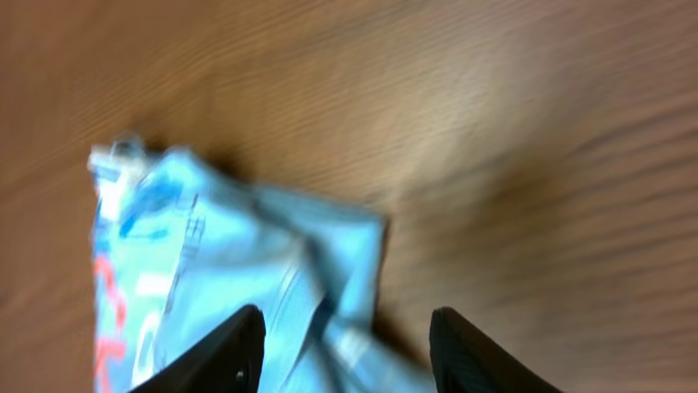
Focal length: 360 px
shallower of the spot at (x=34, y=342) and the spot at (x=80, y=248) ... the spot at (x=80, y=248)
which nearer the spot at (x=85, y=133) vs the spot at (x=661, y=141) ... the spot at (x=661, y=141)
depth of the spot at (x=465, y=354) ... 7 cm
distance between the spot at (x=80, y=248) and the spot at (x=34, y=342) ... 13 cm
the spot at (x=310, y=35) z-depth ... 19 cm
the spot at (x=65, y=138) camera range ... 28 cm
measured distance the spot at (x=310, y=35) to the spot at (x=465, y=354) ... 18 cm
